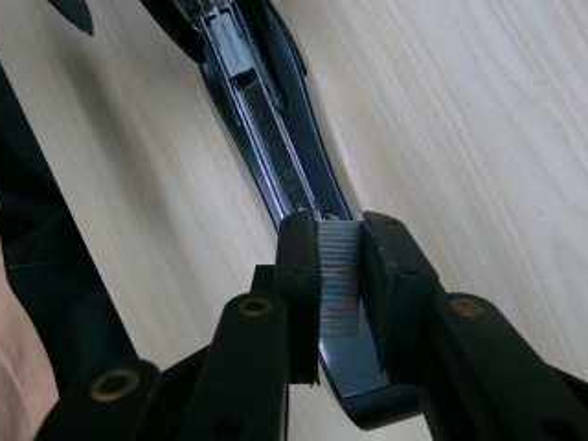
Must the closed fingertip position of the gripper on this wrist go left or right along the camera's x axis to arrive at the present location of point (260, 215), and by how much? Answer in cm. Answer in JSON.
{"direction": "left", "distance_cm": 3.1}

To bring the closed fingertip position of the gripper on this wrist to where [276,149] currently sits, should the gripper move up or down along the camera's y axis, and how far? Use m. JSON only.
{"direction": "up", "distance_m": 0.039}

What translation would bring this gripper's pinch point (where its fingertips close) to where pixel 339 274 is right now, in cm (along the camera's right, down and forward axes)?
(-0.1, 0.6, -1.7)

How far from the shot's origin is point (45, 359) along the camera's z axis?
26.9 cm

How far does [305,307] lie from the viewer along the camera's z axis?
7.4 centimetres

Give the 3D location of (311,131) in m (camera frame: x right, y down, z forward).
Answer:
(0.009, -0.045, 0.203)

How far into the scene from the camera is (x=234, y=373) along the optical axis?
0.055 m

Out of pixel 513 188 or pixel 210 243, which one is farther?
pixel 210 243

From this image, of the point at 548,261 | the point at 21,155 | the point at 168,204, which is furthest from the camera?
the point at 21,155

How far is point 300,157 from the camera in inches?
7.98

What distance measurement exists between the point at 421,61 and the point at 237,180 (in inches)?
4.67

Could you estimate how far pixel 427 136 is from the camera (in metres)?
0.210

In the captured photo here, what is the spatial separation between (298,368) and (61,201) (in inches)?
10.83

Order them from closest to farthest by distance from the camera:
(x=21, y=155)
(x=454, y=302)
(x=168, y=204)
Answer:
(x=454, y=302), (x=168, y=204), (x=21, y=155)

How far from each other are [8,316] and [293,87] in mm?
232

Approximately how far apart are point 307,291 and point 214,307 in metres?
0.173

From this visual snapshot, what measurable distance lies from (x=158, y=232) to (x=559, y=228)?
220mm

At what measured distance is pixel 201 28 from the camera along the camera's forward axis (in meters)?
0.188

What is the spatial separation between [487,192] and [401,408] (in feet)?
0.400

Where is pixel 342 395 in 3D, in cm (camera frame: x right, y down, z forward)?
(2.5, 9.1, 20.6)

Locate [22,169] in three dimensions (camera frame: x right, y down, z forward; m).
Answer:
(-0.195, -0.036, 0.291)

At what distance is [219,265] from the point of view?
233 millimetres

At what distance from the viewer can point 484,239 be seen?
207mm

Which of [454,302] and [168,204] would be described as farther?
[168,204]

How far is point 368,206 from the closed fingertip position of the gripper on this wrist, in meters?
0.109

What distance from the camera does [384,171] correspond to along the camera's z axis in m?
0.214

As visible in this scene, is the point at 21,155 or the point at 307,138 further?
the point at 21,155
